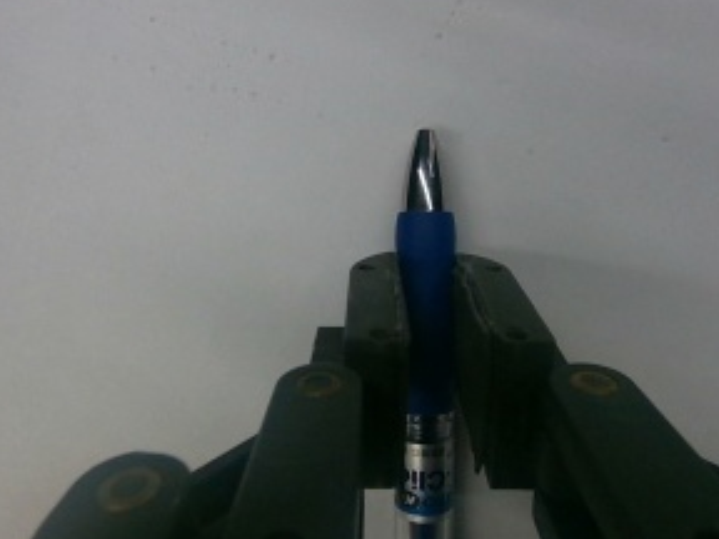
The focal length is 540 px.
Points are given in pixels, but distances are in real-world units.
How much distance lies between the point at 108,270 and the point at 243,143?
4.4 cm

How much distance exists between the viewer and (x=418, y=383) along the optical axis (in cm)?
9.0

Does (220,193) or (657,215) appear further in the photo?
(220,193)

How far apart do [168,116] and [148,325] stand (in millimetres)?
48

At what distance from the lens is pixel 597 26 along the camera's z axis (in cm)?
10.0

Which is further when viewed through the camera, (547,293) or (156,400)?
(156,400)

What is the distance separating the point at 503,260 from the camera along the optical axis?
10.7 cm

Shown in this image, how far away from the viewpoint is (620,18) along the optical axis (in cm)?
9.9

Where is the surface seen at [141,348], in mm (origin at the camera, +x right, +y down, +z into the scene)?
(-51, 18, 128)

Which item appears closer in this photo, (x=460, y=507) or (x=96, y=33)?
(x=460, y=507)

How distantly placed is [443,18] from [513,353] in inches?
2.80

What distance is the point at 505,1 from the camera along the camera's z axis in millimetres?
104

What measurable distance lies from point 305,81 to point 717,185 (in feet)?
0.271

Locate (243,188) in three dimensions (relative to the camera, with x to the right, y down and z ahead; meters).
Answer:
(-0.025, -0.018, 0.119)

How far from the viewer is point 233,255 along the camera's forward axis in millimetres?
121

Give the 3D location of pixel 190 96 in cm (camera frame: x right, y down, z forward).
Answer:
(-3.7, -3.8, 12.1)

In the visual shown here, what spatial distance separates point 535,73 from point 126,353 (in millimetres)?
109

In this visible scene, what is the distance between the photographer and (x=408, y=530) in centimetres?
9.5

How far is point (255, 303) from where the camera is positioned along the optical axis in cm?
12.0

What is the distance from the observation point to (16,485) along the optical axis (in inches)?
5.47

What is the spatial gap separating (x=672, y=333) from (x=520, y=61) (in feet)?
0.196
